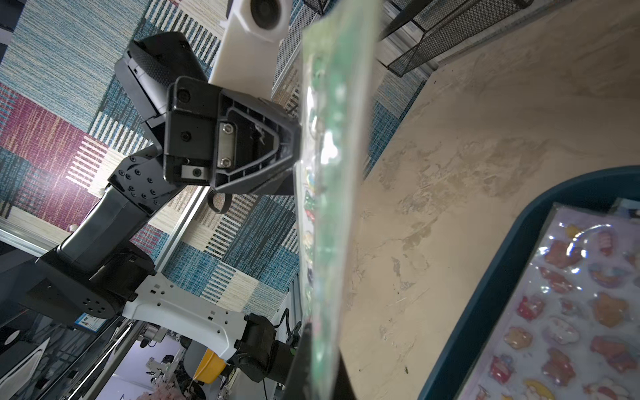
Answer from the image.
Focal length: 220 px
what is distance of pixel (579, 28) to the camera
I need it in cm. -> Its depth is about 29.9 centimeters.
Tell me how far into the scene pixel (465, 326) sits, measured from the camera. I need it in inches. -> Looks like 7.5 inches.
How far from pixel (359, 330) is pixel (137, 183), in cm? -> Roughly 37.4 centimeters.
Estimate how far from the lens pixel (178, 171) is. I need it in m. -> The camera is 0.159 meters from pixel (178, 171).
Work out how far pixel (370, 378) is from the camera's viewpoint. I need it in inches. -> That's 12.3 inches.
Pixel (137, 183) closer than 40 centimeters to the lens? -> Yes.
